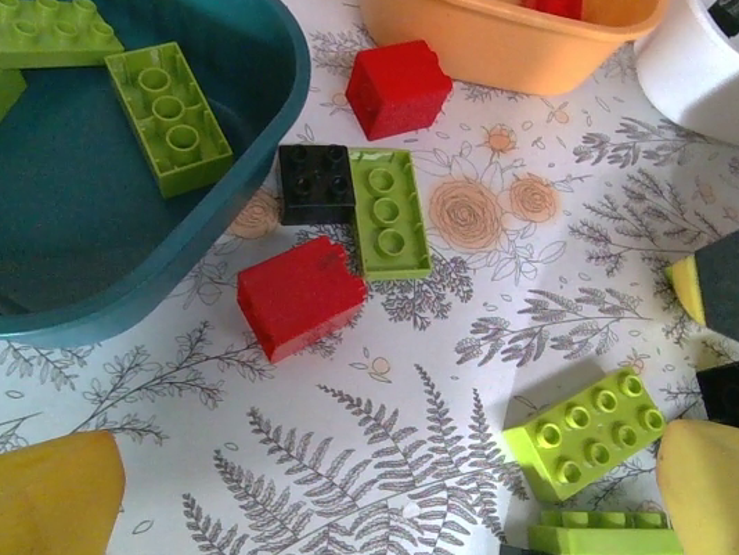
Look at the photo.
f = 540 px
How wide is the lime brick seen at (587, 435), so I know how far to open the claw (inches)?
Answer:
It's about 1.2 in across.
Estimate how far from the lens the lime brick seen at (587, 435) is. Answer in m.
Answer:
Looks like 0.222 m.
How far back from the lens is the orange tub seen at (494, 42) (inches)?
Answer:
10.5 in.
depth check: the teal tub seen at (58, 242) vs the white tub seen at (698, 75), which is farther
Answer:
Looks like the white tub.
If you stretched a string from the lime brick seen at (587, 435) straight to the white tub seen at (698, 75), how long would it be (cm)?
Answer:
Estimated: 21.3 cm.
